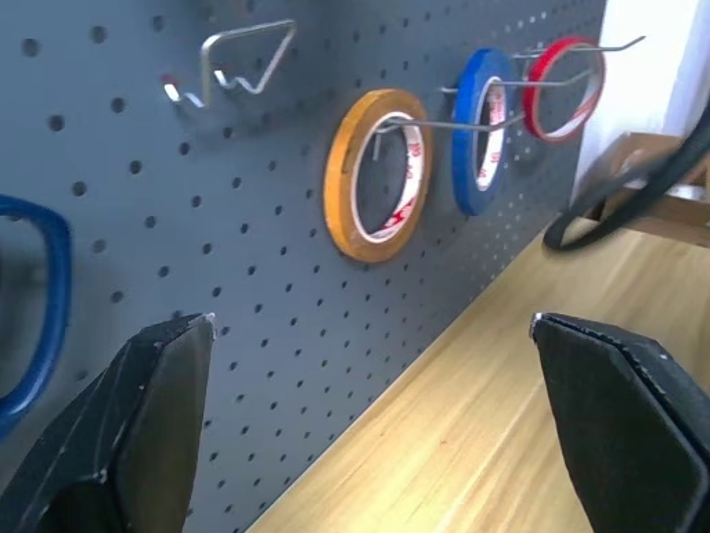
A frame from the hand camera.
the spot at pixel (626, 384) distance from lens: 3.1 in
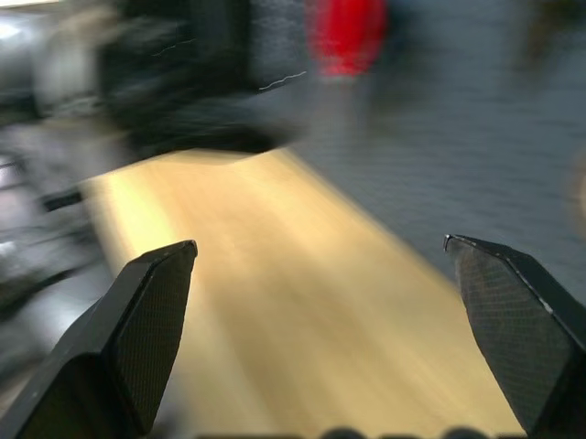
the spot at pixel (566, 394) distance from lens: 2.5 in
